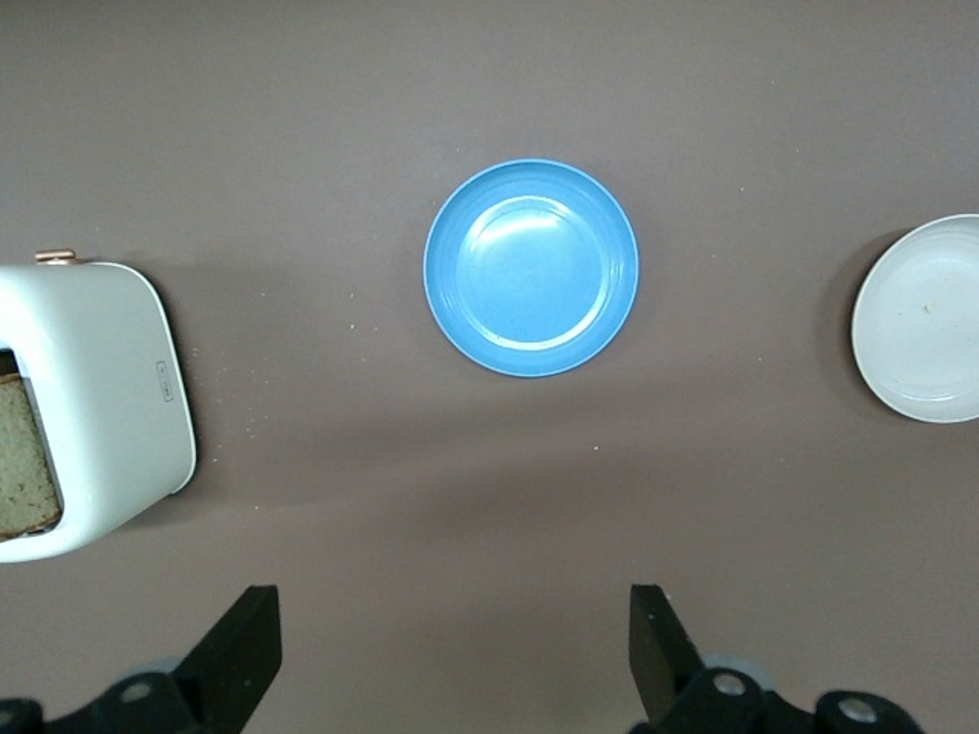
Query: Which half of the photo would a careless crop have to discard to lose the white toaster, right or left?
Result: left
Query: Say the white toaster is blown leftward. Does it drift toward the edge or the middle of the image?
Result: the edge
